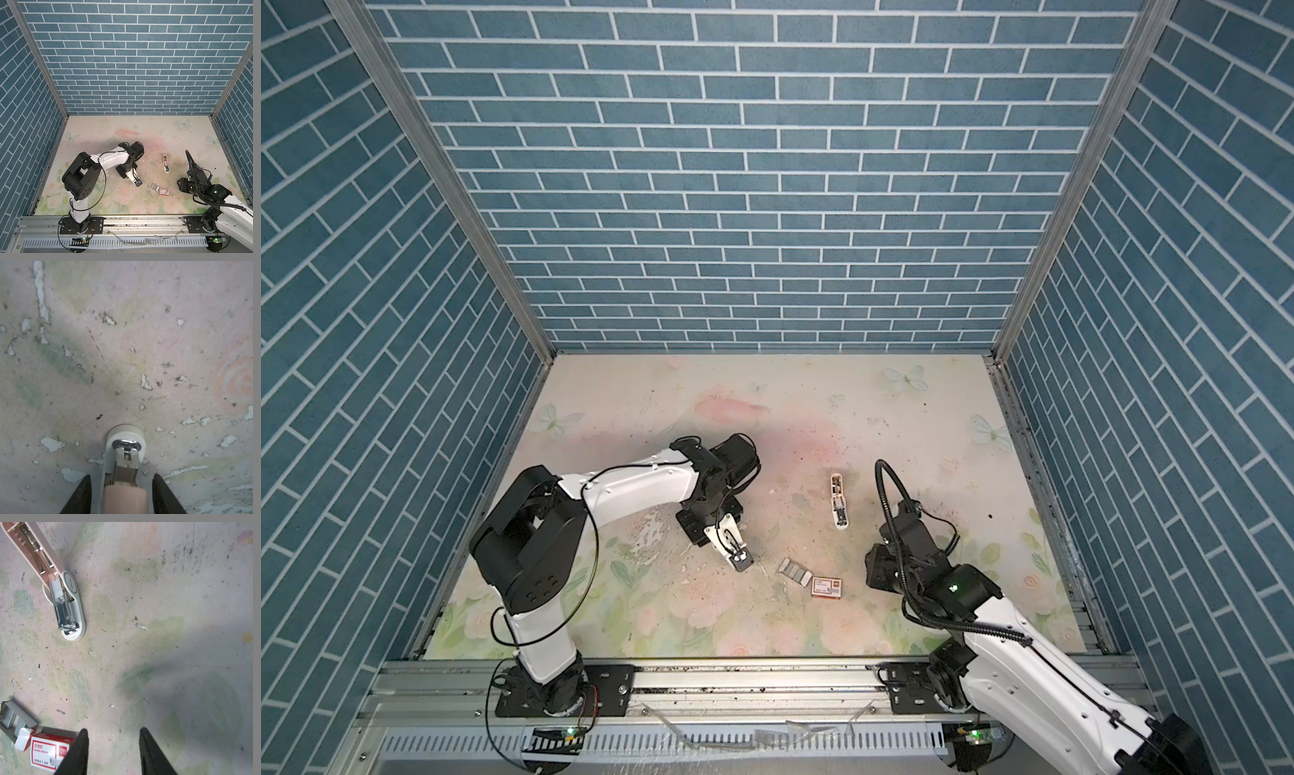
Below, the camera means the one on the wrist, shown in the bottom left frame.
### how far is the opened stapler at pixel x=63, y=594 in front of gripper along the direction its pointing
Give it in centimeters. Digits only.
9.3

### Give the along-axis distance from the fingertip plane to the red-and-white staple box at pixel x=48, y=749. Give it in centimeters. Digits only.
3.1

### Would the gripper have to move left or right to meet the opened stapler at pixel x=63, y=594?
left

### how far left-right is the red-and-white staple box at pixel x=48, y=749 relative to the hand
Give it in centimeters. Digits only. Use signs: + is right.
-6.5

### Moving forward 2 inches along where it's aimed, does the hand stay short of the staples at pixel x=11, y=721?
Yes

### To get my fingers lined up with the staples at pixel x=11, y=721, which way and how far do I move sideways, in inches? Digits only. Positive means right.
-5.0

